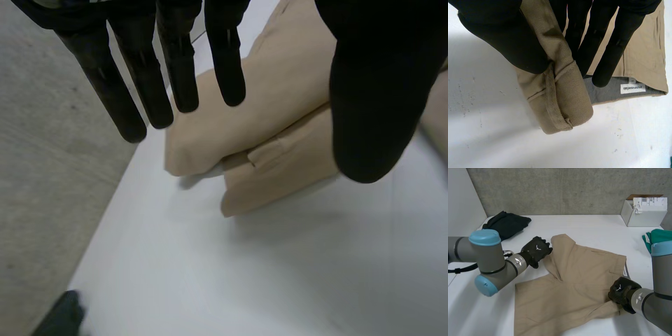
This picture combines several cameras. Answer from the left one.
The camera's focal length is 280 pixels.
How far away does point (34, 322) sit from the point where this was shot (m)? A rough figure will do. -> around 0.47 metres
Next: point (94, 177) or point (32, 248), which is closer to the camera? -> point (32, 248)
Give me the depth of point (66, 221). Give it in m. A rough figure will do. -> around 0.52 metres
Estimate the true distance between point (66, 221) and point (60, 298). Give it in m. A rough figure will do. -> around 0.15 metres
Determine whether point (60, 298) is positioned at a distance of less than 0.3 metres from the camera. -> no
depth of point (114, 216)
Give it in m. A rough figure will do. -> around 0.49 metres
